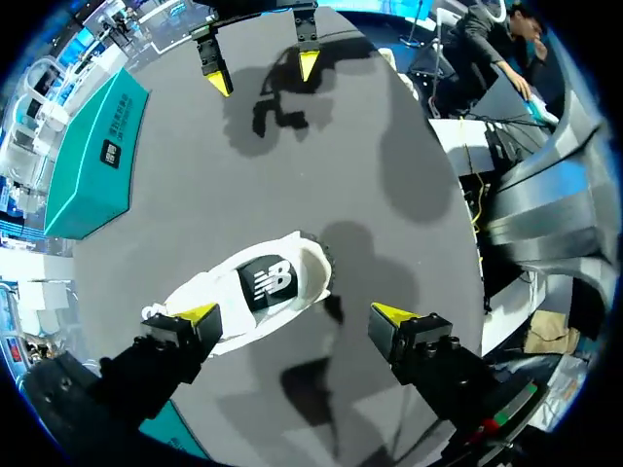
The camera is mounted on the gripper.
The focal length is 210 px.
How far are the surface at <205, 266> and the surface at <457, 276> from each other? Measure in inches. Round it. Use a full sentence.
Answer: The estimated distance from the surface at <457, 276> to the surface at <205, 266> is 15 in.
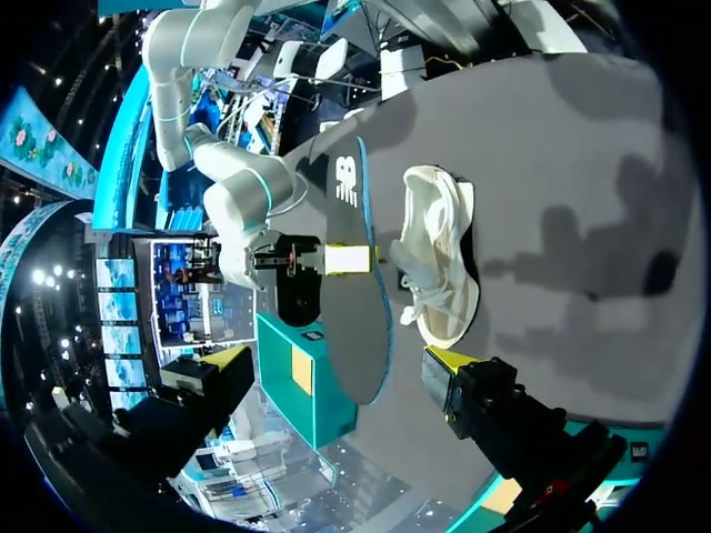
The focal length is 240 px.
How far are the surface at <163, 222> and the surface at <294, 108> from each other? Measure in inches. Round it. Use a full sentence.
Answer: The estimated distance from the surface at <294, 108> to the surface at <163, 222> is 81 in.
